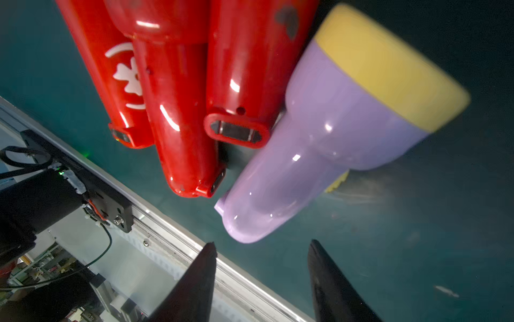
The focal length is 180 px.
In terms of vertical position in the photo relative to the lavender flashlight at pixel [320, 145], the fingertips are further down.
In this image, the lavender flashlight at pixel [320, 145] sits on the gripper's right.
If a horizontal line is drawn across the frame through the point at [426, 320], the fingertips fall above it.
